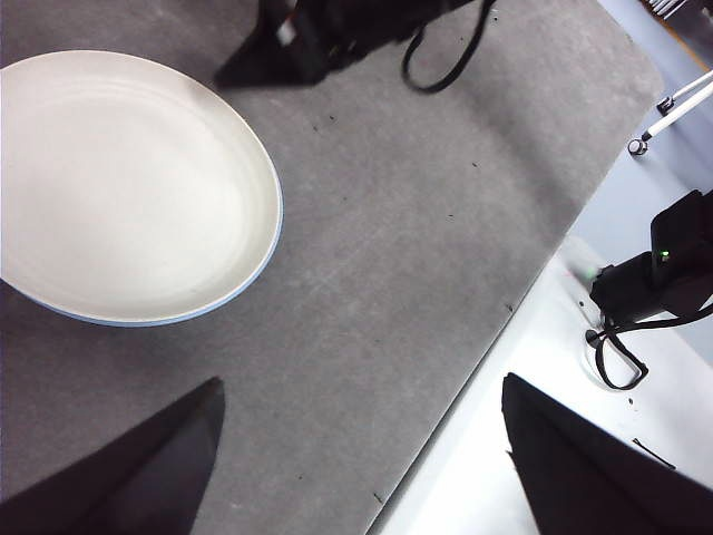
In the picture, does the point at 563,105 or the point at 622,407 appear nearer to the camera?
the point at 622,407

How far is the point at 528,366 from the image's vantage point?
46.8 centimetres

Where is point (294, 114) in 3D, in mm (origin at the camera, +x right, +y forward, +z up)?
(-64, 461, 140)

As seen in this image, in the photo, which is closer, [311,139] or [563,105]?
[311,139]

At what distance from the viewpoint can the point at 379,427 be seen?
1.251 feet

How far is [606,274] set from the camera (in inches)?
20.61

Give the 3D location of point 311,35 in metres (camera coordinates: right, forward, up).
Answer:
(-0.036, 0.340, 0.156)

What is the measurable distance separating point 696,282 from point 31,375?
496 mm

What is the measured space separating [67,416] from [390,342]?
0.750ft

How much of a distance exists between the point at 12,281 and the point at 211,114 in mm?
174

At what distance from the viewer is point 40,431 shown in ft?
0.94

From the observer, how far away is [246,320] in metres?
0.37

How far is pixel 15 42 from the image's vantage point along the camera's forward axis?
37.2cm

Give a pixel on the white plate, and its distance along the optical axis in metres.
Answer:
[124, 184], 0.335 metres

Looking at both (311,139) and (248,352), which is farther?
(311,139)

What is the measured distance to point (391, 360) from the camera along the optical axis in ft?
1.34

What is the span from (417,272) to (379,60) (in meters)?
0.25

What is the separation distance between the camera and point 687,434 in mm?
526
